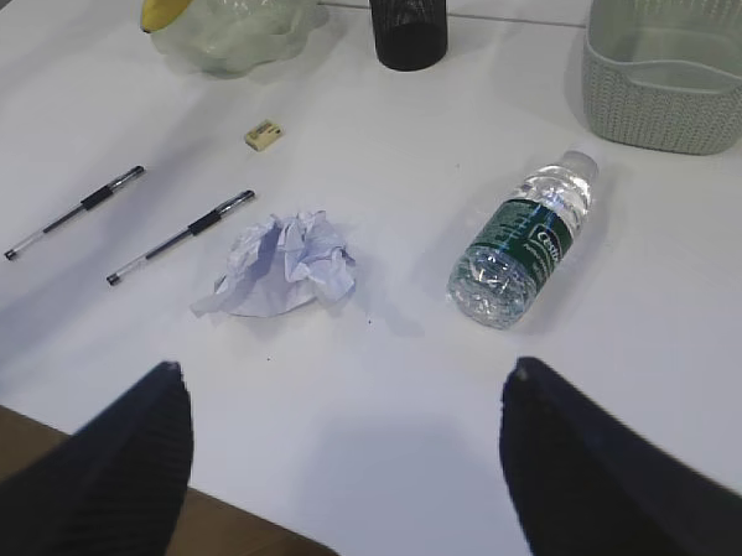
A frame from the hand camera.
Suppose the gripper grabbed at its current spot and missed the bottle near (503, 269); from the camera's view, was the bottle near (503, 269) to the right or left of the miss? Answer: Right
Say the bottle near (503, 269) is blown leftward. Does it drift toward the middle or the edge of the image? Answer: The middle
